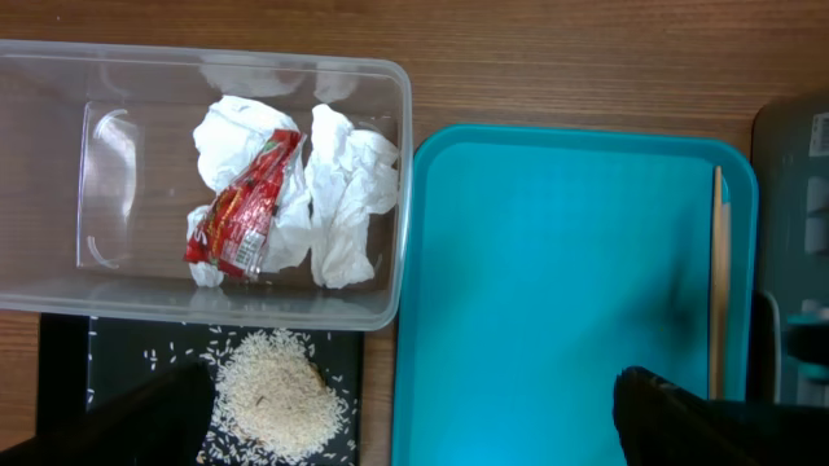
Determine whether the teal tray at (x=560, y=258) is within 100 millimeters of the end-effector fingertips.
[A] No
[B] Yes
[A] No
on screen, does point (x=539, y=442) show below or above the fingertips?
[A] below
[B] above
[A] below
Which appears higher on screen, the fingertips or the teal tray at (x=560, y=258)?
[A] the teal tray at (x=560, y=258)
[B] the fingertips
[A] the teal tray at (x=560, y=258)
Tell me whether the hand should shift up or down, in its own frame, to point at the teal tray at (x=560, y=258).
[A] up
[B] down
[B] down
